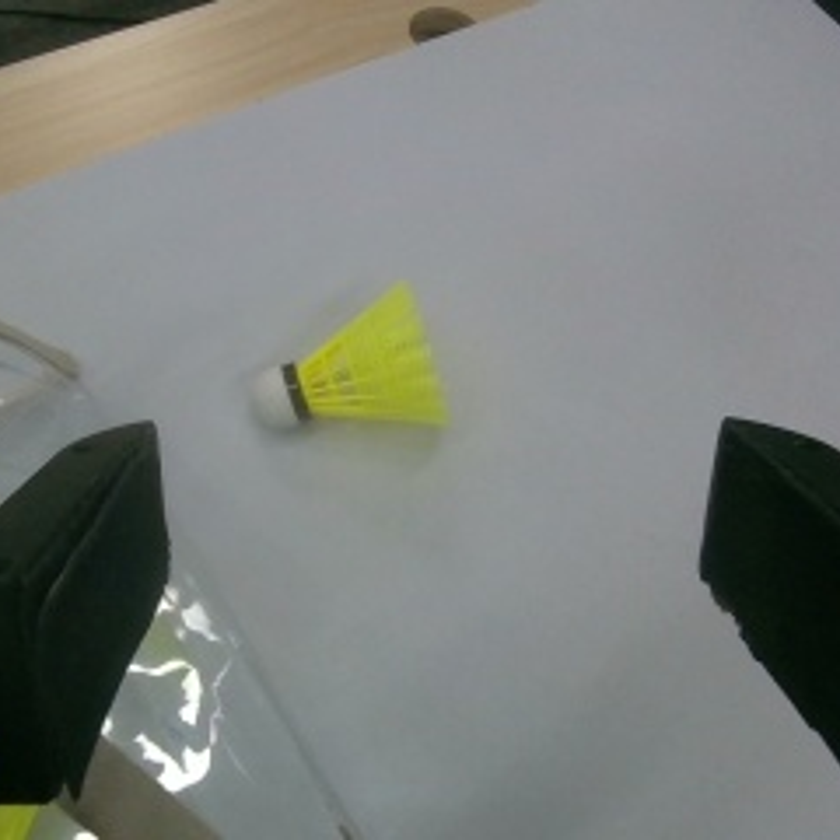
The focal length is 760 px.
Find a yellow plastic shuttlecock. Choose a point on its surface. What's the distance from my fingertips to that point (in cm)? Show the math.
Where the fingertips would meet: at (426, 470), depth ≈ 11.4 cm
Yellow plastic shuttlecock: at (369, 376), depth ≈ 31.4 cm
Forward = object depth - fingertip depth = 31.4 - 11.4 = 20.0 cm
Right of the fingertips ≈ -0.7 cm
Down from the fingertips ≈ -2.6 cm
Distance = sqrt(forward^2 + right^2 + down^2) = sqrt(20.0^2 + (-0.7)^2 + (-2.6)^2) = 20.2 cm
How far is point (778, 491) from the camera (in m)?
0.08
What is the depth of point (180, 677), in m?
0.29
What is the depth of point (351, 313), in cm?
36.8
